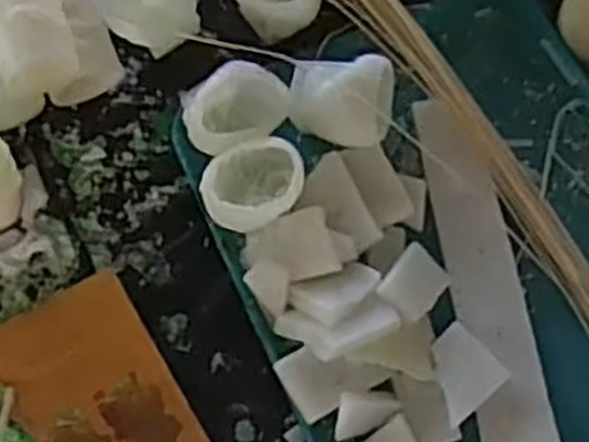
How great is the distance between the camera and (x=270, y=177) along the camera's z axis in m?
0.763

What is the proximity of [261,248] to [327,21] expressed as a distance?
225mm

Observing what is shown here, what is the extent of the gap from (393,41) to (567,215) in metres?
0.209

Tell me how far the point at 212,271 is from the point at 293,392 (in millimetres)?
132

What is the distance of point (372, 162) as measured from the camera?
0.756 metres

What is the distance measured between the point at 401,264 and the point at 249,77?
193mm

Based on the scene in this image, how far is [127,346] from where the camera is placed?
28.76 inches

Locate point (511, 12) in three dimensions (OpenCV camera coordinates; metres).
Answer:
(0.200, -0.192, 0.856)

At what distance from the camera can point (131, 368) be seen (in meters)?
0.724

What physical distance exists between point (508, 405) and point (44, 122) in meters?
0.457

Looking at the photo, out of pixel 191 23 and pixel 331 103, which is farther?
pixel 191 23

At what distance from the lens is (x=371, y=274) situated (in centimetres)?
72.3

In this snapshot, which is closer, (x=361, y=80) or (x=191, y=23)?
(x=361, y=80)

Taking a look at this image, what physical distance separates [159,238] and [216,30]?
22.6 centimetres

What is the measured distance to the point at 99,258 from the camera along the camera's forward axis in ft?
2.522

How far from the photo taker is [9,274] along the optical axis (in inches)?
29.92

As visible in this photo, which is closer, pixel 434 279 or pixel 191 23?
pixel 434 279

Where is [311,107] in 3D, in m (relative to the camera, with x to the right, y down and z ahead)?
(0.013, -0.093, 0.757)

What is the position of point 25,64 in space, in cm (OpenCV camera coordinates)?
(-22.0, -12.7, 74.2)

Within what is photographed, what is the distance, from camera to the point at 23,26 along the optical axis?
73.3cm

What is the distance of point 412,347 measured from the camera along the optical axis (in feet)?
2.338
